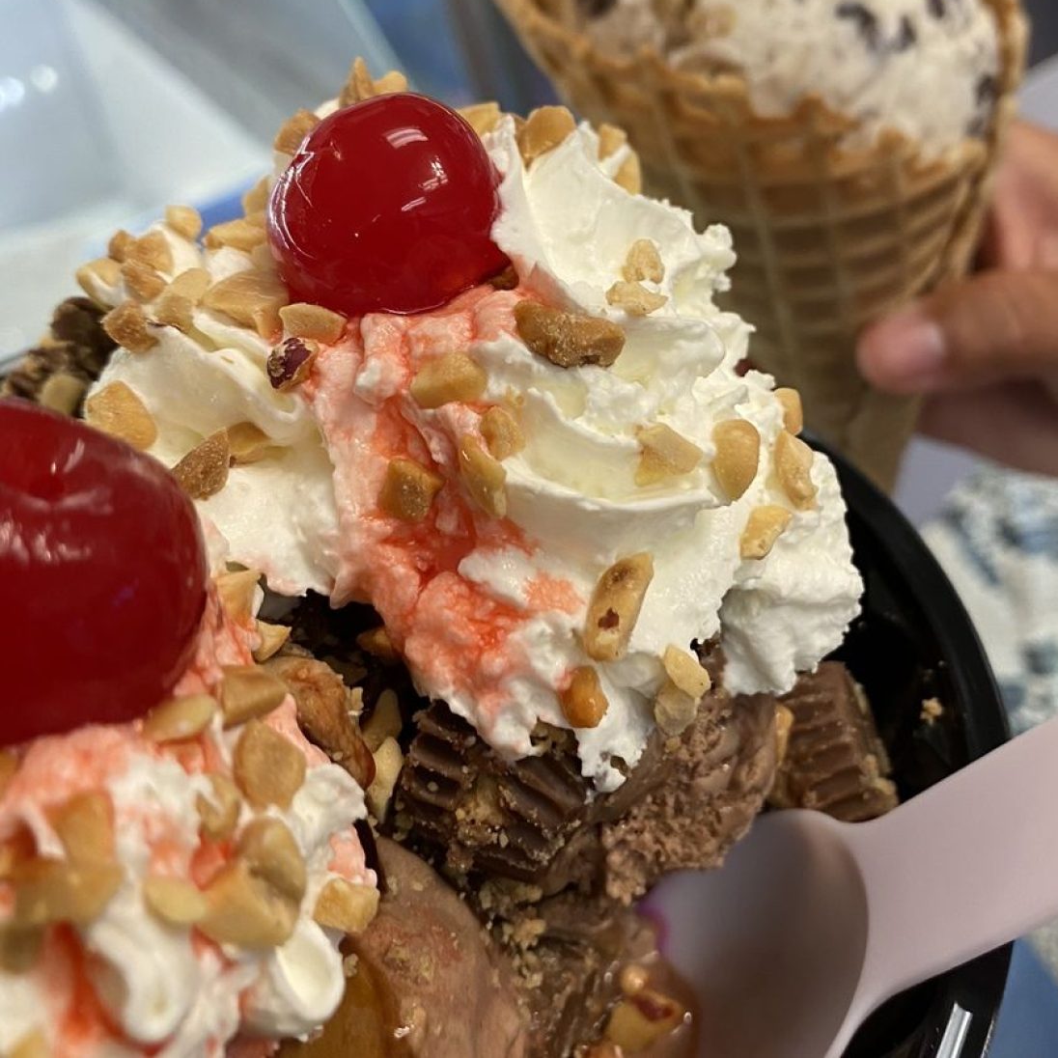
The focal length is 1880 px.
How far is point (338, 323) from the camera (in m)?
0.165
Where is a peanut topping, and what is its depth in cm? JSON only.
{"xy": [569, 335], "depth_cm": 16.0}
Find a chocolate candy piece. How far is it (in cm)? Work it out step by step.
Pixel: (493, 805)
Endpoints: (405, 767), (594, 848)
Size in pixels = √((594 − 405)² + (848 − 767)²) = 206 px
Actual size ≈ 1.8 cm
Depth = focal length × actual size ÷ size in pixels = 1880 × 1.8 ÷ 206 = 16.4 cm
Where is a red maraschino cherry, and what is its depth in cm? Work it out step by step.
Pixel: (385, 208)
Endpoints: (280, 268), (486, 153)
Size in pixels = √((486 − 280)² + (268 − 153)²) = 236 px
Actual size ≈ 2.1 cm
Depth = focal length × actual size ÷ size in pixels = 1880 × 2.1 ÷ 236 = 16.7 cm
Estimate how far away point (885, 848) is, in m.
0.181
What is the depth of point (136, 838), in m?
0.138
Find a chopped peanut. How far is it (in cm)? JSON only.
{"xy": [616, 606], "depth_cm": 16.0}
